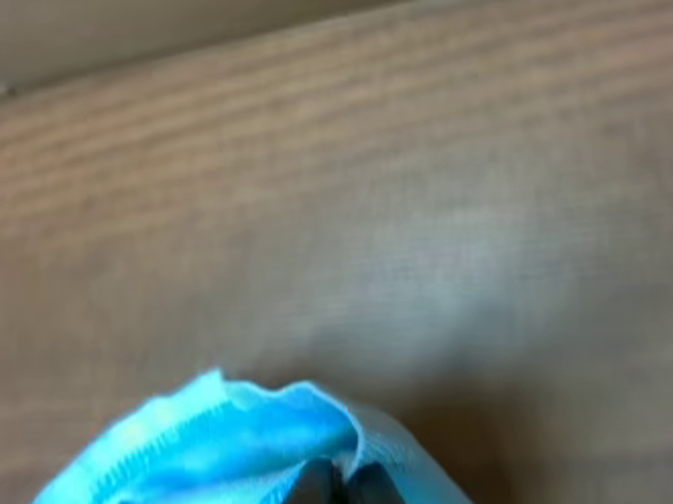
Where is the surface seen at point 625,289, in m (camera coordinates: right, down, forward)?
(0.097, 0.013, 0.220)

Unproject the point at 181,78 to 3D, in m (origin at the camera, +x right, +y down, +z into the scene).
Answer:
(-0.063, -0.071, 0.271)

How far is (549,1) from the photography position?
0.245 meters

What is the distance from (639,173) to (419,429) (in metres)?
0.116

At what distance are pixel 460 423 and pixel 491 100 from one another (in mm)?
117

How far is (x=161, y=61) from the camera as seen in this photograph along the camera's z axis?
0.275 metres

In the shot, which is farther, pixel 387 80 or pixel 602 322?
pixel 387 80

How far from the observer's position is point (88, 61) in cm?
28.3

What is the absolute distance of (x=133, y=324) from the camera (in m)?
0.255

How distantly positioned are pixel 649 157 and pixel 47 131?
237 mm

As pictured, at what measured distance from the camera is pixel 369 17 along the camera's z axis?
0.260 meters

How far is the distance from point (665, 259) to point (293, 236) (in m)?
0.130

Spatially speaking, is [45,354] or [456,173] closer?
[456,173]

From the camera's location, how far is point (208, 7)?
266 mm

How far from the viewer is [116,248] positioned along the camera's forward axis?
26.3cm

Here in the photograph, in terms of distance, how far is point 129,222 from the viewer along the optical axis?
26.4 cm

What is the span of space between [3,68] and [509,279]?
232 mm

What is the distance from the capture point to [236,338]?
0.246 metres

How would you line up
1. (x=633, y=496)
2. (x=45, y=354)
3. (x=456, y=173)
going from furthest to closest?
(x=45, y=354) → (x=456, y=173) → (x=633, y=496)

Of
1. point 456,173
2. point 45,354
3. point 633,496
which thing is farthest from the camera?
point 45,354

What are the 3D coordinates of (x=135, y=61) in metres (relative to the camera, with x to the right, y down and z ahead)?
(-0.085, -0.080, 0.278)

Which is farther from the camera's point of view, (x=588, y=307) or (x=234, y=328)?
(x=234, y=328)

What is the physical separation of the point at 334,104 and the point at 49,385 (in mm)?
156
